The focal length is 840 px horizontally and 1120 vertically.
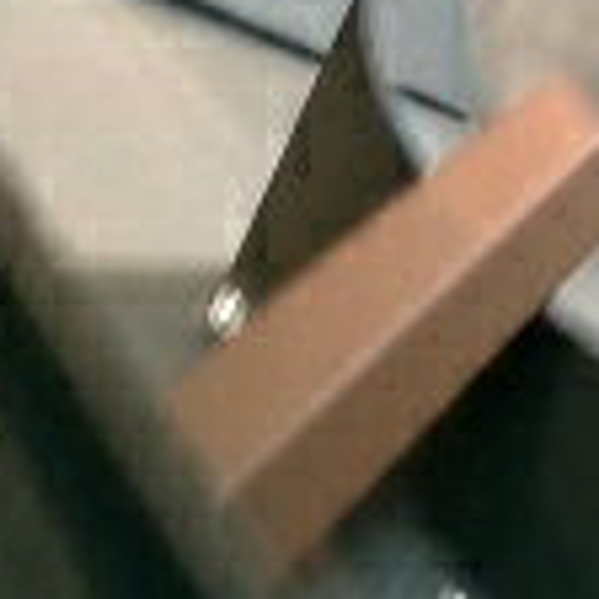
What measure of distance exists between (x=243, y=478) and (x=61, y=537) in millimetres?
42

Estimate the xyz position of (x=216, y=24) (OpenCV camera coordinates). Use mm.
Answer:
(-41, -104, 421)

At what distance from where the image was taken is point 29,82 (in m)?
0.260

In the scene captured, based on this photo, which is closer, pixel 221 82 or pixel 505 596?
pixel 505 596

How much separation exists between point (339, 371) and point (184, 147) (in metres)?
0.172

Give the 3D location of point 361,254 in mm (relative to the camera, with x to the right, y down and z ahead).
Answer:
(11, -6, 148)

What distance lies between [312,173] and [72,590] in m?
0.104

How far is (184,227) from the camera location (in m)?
0.254

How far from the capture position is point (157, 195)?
10.19 inches

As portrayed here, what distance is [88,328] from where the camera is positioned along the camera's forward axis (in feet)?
0.406

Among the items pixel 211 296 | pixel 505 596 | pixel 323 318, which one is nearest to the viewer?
pixel 323 318

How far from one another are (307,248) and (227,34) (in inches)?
8.80

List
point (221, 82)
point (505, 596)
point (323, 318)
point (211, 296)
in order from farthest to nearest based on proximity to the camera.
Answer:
point (221, 82) → point (211, 296) → point (505, 596) → point (323, 318)

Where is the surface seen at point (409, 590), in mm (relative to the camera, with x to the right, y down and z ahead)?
(24, 46, 179)

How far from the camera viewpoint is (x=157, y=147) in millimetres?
282

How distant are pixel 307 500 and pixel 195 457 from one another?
20 mm

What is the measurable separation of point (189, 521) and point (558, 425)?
99 mm

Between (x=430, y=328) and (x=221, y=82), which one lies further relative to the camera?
(x=221, y=82)

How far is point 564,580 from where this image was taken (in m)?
0.180

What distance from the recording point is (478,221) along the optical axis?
0.154m

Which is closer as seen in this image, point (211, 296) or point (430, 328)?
point (430, 328)

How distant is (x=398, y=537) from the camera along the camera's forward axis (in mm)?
190

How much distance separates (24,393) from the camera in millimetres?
164
